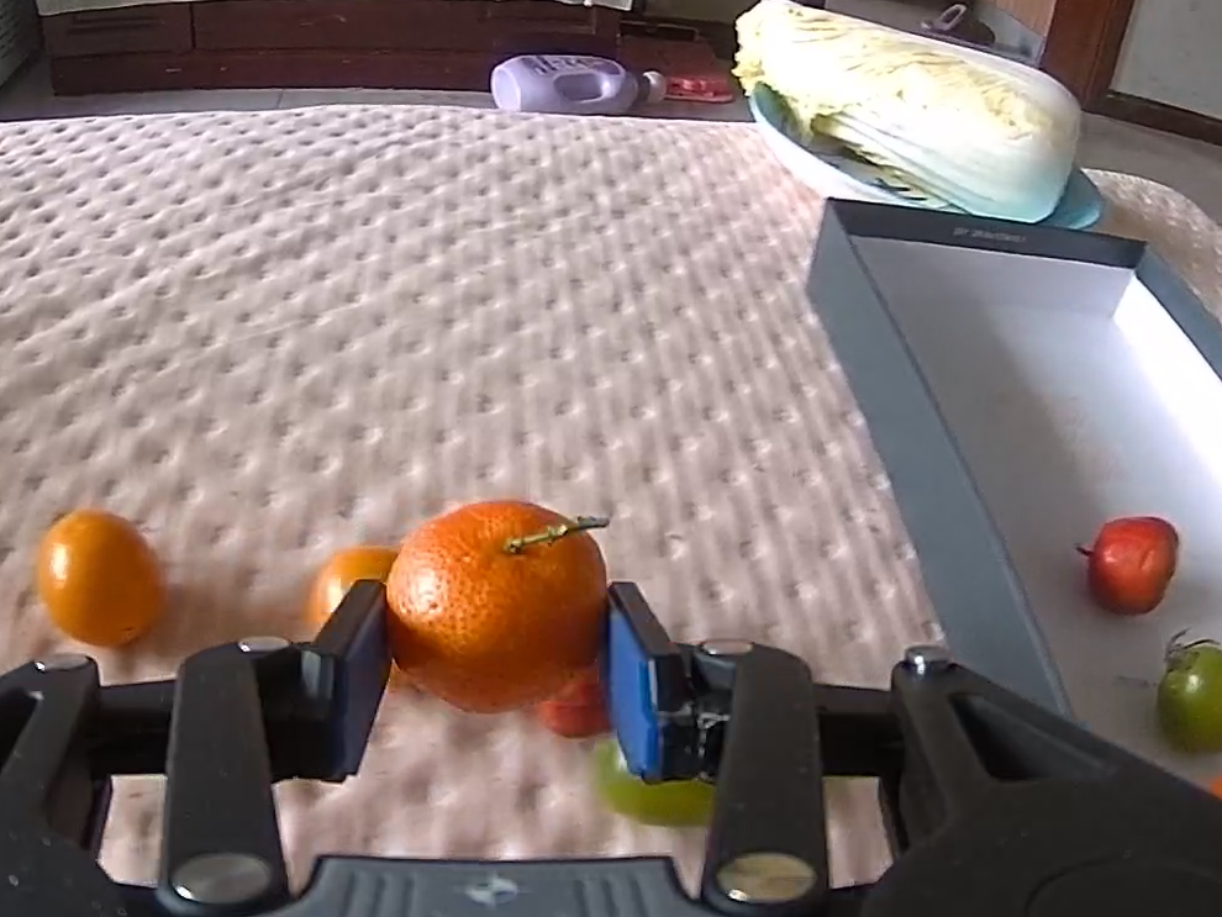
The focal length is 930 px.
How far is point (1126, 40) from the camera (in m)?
2.08
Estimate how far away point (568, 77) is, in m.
1.60
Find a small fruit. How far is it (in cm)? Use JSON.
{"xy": [1132, 559], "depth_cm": 21.9}
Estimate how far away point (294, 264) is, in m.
0.36
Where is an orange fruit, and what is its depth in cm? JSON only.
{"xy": [501, 586], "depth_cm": 13.6}
